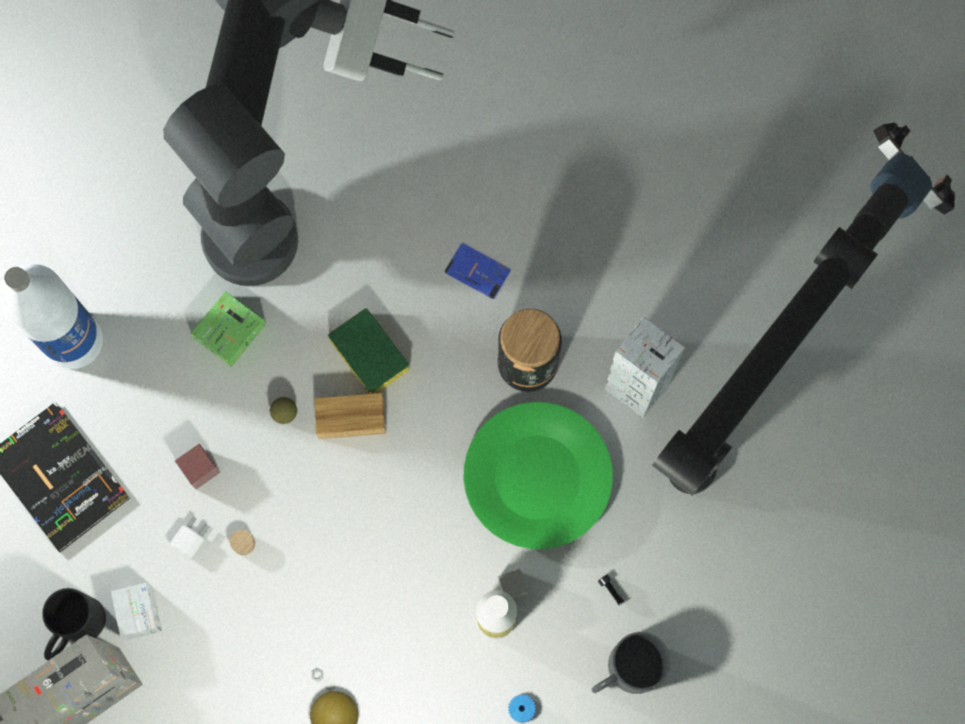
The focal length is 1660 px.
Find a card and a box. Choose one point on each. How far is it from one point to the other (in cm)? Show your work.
Card: at (477, 271), depth ≈ 248.0 cm
Box: at (228, 328), depth ≈ 242.9 cm
Difference in the image plane ≈ 37.4 cm
Depth difference = 248.0 - 242.9 = 5.1 cm
Total distance = √(difference in the image plane² + depth difference²) = √(37.4² + 5.1²) = 37.7 cm
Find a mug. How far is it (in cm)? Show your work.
Location: (637, 664)
Opposite edges: (610, 656), (659, 683)
Size in the image = √((659 - 610)² + (683 - 656)²) = 56 px
Real size ≈ 7.8 cm
Depth = focal length × real size / size in the image = 1660 × 7.8 / 56 = 231.2 cm
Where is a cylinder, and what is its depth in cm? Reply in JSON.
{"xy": [242, 542], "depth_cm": 235.7}
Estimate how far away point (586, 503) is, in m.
2.38
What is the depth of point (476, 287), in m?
2.47
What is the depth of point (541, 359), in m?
2.29
